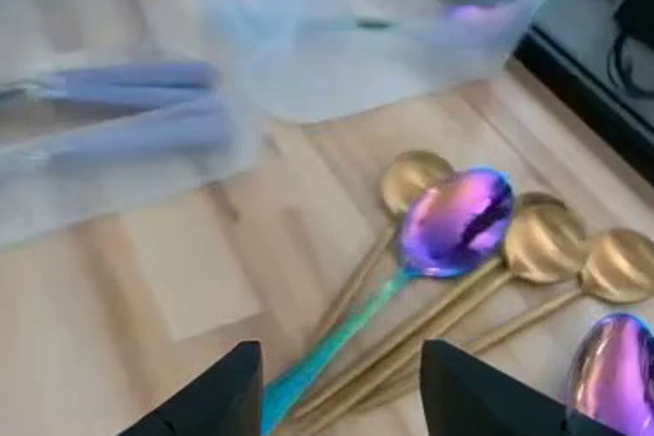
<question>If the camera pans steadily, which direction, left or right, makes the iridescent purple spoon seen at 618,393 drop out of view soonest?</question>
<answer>left</answer>
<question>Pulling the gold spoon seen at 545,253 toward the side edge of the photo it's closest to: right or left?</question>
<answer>right</answer>
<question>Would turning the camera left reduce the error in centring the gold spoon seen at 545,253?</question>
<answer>no</answer>
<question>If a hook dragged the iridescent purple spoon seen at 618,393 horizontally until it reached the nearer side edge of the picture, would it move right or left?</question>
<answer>right</answer>
